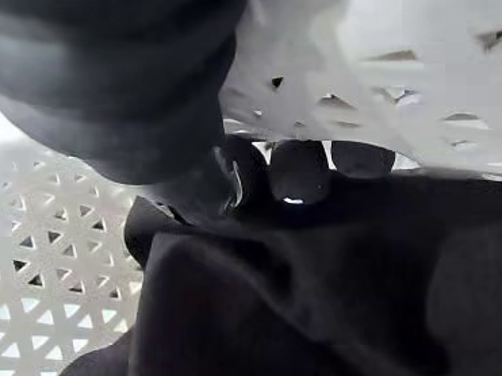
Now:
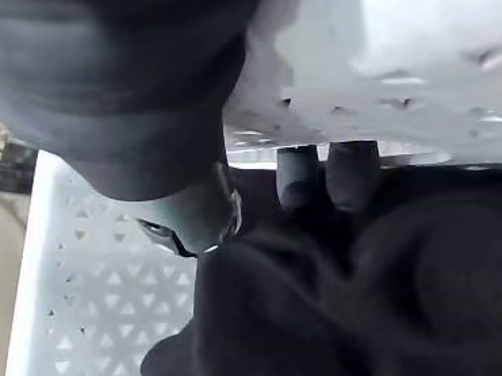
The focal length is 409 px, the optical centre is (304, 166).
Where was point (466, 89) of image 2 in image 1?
moved
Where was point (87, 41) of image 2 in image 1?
on the gripper
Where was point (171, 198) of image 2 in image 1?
on the gripper
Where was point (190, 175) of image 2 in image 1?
on the gripper
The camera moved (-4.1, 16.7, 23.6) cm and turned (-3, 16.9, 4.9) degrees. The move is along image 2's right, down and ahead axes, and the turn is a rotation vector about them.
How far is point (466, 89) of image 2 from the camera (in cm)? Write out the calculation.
Same point in image 1: it moved, so can't triangulate
Depth by eye ≈ 7.8 cm
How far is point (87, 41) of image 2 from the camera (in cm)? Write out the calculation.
Same point in image 1: it moves with the camera, so can't triangulate
Depth by eye ≈ 5.3 cm
